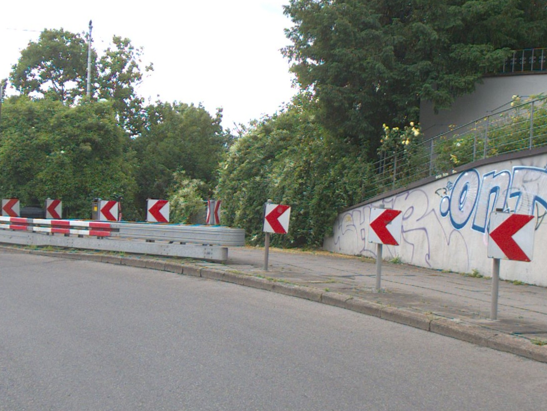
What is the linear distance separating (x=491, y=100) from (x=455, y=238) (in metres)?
4.91

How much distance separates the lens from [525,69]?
22425 millimetres

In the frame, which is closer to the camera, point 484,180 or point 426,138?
point 484,180

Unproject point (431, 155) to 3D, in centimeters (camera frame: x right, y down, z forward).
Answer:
(401, -122, 2058)

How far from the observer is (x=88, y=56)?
4204cm

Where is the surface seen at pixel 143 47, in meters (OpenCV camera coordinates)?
(-7.51, -8.66, 46.32)

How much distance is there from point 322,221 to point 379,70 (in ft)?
14.6

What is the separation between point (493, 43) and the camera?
64.0ft

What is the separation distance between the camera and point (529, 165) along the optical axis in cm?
1430

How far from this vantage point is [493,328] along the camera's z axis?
8.81 meters

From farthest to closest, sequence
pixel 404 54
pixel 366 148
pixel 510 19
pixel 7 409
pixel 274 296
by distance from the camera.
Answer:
pixel 366 148
pixel 404 54
pixel 510 19
pixel 274 296
pixel 7 409

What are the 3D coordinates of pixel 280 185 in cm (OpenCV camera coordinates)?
(19, -50, 2150)

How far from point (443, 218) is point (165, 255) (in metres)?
5.98

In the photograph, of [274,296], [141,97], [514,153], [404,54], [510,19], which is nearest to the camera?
[274,296]

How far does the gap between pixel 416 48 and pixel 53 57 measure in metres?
30.3

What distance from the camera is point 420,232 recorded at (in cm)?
1717

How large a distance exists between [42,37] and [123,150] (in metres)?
11.2

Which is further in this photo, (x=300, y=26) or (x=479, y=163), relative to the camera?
(x=300, y=26)

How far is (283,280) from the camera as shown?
13.0 meters

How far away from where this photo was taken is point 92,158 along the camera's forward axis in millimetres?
33401

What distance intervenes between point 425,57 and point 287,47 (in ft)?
11.3

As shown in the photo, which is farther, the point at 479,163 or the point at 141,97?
the point at 141,97

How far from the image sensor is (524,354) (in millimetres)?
8634
